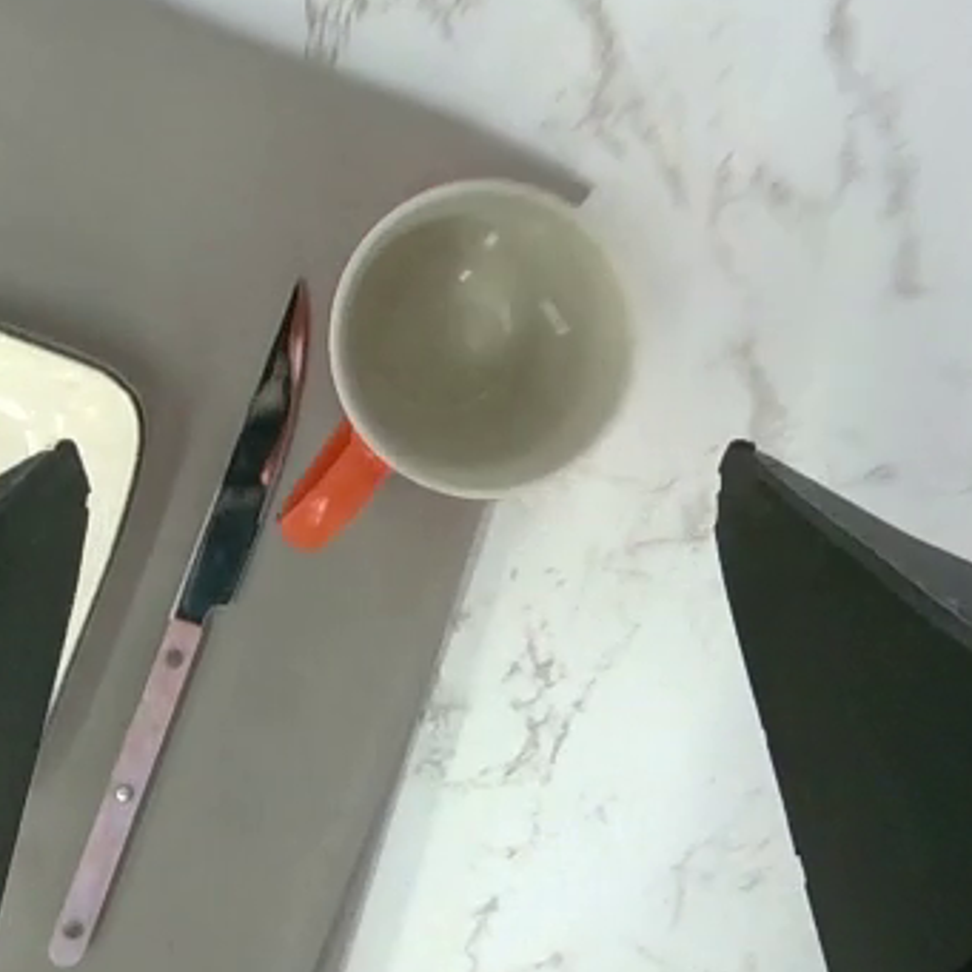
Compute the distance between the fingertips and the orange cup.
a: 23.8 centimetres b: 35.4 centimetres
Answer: a: 23.8 centimetres
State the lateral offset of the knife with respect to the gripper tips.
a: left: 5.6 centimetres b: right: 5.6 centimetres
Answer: a: left: 5.6 centimetres
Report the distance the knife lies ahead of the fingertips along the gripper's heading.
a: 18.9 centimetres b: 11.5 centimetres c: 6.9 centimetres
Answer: b: 11.5 centimetres
